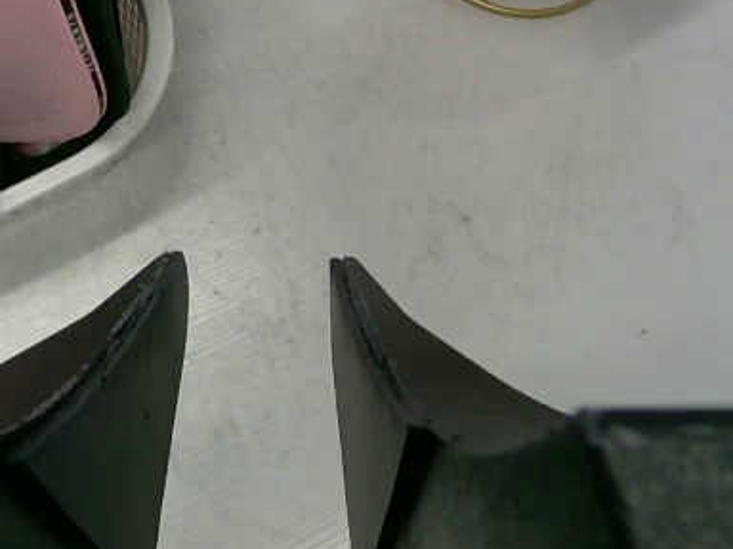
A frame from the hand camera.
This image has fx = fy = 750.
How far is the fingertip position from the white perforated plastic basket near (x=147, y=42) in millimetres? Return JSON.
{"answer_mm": 219}
